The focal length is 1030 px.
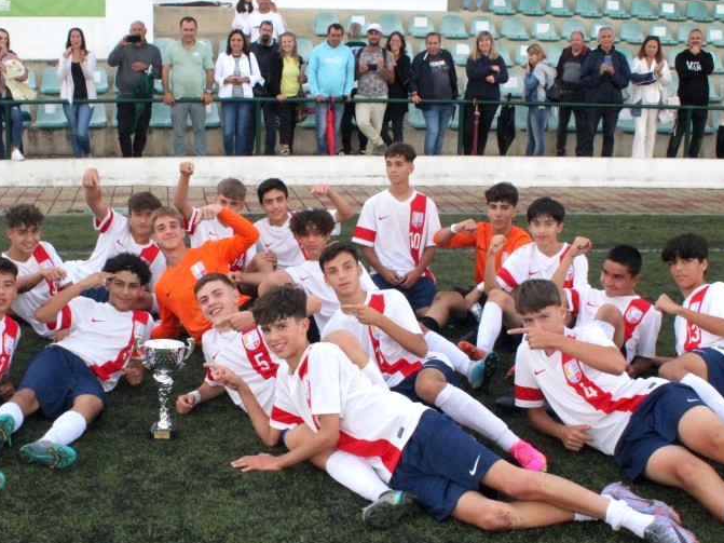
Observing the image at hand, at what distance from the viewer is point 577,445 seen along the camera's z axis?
473 cm

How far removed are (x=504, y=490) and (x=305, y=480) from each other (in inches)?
35.4

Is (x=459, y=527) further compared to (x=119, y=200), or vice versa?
(x=119, y=200)

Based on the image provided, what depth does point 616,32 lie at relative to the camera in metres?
19.1

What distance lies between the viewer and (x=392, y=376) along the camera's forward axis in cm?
530

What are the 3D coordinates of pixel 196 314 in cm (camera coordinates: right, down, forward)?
(-96, 25, 591)

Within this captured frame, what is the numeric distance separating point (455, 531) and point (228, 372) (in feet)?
4.32

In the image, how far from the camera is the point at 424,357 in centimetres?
526

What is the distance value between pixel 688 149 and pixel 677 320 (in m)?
10.0

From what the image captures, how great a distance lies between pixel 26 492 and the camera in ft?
13.9

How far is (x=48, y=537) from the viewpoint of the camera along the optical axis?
3842mm

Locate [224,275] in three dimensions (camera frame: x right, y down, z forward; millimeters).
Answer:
(-702, 22, 5246)

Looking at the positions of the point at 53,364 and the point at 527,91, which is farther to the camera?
the point at 527,91

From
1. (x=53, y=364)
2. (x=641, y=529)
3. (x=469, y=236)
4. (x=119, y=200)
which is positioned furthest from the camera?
(x=119, y=200)

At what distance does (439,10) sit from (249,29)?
5181 millimetres

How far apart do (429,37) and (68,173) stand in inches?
197

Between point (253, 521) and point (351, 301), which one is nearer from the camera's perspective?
point (253, 521)

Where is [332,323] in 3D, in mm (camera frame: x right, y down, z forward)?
(-152, 268, 5319)

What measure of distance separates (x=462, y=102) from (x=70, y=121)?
502 centimetres

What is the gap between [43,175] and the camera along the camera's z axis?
12.9 metres

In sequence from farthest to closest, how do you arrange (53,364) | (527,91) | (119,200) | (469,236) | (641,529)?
(527,91), (119,200), (469,236), (53,364), (641,529)

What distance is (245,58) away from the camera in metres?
13.4

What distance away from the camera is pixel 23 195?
40.2 feet
